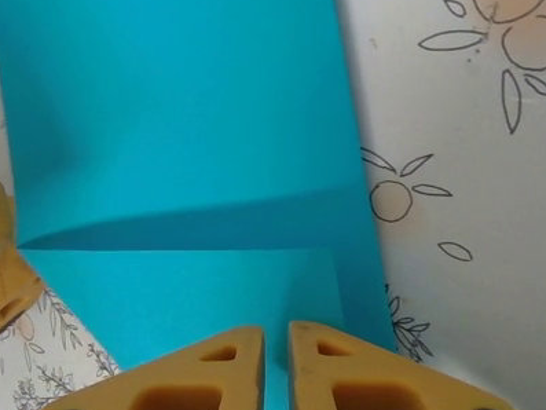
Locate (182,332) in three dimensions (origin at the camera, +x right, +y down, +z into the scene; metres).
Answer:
(-0.021, 0.030, 0.131)

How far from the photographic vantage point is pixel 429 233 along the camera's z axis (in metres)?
0.099

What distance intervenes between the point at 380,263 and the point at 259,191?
29 millimetres

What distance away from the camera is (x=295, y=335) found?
0.088 metres

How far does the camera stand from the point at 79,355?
17.0cm

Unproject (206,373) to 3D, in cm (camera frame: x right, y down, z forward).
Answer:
(-0.9, 2.3, 7.6)

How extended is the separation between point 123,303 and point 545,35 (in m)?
0.112

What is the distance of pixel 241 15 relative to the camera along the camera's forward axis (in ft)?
0.365

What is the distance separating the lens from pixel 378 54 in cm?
9.9

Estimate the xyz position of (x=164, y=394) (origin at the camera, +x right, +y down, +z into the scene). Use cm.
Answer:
(-1.5, 2.5, 7.5)

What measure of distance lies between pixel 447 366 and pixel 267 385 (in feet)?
0.127

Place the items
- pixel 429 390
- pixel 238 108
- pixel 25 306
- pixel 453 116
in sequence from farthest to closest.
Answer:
pixel 25 306, pixel 238 108, pixel 453 116, pixel 429 390

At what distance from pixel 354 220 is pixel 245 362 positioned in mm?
38

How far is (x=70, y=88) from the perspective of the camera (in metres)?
0.143

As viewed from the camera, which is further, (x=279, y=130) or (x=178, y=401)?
(x=279, y=130)

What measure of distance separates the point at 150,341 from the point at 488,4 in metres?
0.107

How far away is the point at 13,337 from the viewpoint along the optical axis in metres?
0.193

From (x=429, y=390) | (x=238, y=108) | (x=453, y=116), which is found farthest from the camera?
(x=238, y=108)

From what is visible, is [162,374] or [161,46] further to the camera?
[161,46]

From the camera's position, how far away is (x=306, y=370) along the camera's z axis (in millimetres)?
76

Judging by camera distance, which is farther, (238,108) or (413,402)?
(238,108)

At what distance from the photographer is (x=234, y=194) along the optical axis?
11.8 cm
